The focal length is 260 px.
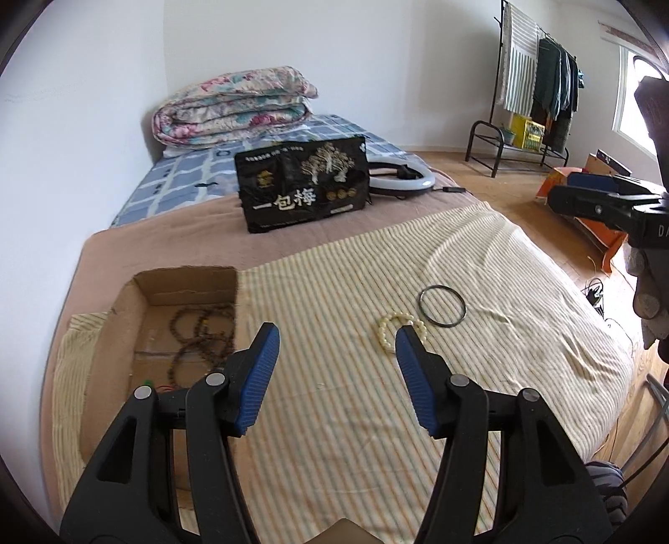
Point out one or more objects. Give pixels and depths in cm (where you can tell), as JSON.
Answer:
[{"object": "bangle", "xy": [442, 309]}, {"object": "bracelet", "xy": [387, 331]}, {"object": "clothes rack", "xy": [531, 96]}, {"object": "open cardboard box", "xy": [126, 318], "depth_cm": 24.4}]

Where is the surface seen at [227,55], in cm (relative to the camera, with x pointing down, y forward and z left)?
(-120.5, 102.3, 62.2)

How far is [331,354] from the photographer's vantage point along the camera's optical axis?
0.900ft

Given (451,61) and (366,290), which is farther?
(451,61)

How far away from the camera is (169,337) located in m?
0.266

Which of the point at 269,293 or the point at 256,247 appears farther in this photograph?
the point at 256,247

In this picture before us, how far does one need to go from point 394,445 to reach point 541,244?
4.354 feet

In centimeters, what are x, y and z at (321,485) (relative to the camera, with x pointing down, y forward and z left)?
(19.9, 16.9, 1.2)

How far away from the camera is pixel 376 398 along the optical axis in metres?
0.236

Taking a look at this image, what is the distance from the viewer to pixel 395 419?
0.218 metres

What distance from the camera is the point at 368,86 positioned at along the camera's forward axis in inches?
56.86

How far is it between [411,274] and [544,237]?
4.152 feet

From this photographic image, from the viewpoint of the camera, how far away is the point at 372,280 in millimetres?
360

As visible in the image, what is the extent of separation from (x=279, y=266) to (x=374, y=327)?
0.166m

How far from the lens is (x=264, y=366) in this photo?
92mm

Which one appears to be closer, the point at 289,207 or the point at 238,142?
the point at 289,207

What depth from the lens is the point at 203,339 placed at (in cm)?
27.0

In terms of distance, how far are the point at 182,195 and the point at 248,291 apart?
450 millimetres
